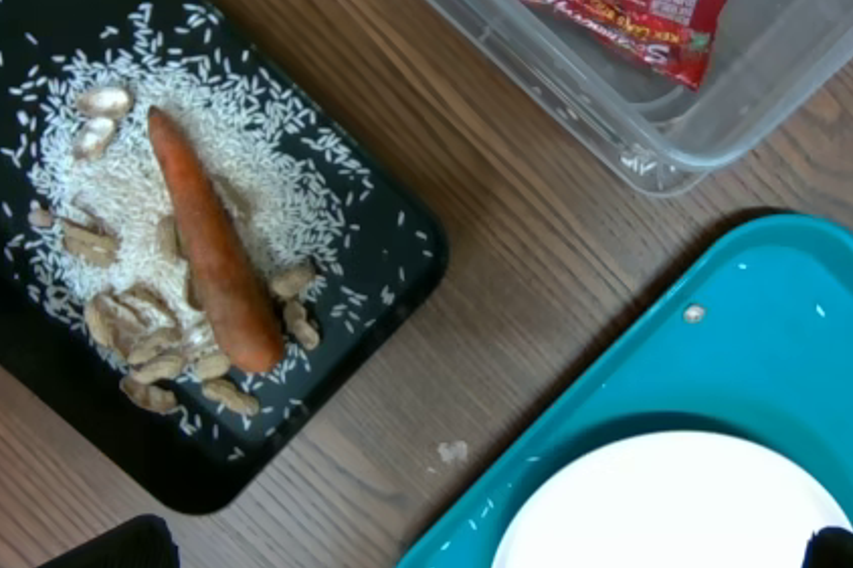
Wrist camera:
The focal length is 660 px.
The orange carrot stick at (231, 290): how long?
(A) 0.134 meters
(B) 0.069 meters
A
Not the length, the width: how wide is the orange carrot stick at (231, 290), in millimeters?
24 millimeters
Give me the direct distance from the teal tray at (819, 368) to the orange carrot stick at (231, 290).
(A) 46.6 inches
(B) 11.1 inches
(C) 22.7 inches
B
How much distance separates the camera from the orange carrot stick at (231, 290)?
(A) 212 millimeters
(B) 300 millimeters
B
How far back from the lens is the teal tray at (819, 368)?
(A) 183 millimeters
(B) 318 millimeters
B
